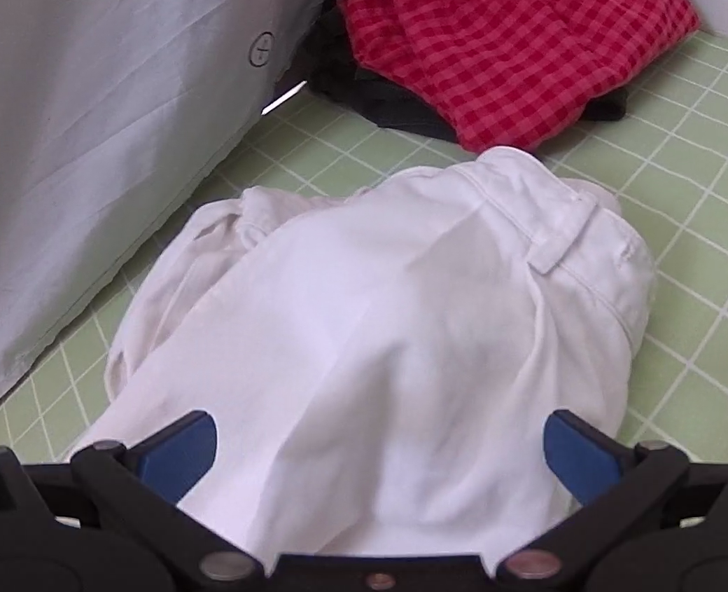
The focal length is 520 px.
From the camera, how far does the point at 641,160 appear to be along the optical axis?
29.4 cm

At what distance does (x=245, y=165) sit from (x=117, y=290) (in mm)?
146

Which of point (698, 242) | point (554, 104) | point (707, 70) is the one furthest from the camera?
point (707, 70)

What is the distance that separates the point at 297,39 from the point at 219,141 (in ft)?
0.35

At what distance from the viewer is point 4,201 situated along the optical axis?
309mm

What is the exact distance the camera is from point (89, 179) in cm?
32.2

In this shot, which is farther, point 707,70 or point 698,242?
point 707,70

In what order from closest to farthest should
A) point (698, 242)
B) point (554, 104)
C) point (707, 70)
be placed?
1. point (698, 242)
2. point (554, 104)
3. point (707, 70)

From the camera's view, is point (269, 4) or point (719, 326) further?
point (269, 4)

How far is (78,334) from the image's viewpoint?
36.1cm

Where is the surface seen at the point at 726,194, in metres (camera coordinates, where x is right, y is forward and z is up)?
(0.222, 0.258, 0.061)

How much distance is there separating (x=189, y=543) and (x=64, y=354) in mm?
361

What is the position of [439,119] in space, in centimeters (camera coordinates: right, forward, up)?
(5.3, 35.0, 12.5)

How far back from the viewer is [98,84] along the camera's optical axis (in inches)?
11.63

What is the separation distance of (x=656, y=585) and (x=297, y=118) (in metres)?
0.44

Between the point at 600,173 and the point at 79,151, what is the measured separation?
0.35 m

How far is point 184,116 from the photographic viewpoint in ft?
1.08

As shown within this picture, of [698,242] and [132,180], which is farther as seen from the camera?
[132,180]

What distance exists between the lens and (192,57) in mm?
306

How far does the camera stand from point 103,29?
278mm

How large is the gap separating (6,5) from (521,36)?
0.34 metres

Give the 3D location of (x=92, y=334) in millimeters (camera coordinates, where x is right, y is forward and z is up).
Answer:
(-207, 356, -30)

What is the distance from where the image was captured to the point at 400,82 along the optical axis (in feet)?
1.15
